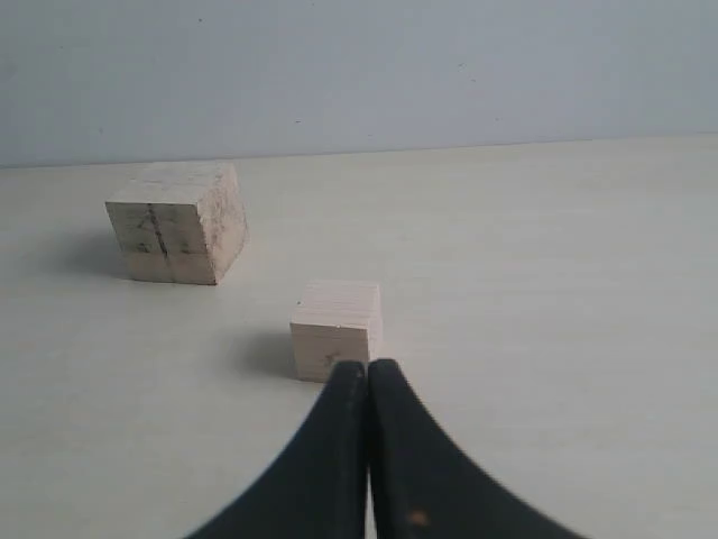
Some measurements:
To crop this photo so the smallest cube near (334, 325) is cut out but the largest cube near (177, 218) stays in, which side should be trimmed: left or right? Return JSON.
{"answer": "right"}
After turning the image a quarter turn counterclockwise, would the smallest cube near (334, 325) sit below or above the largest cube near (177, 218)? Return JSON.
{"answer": "above"}
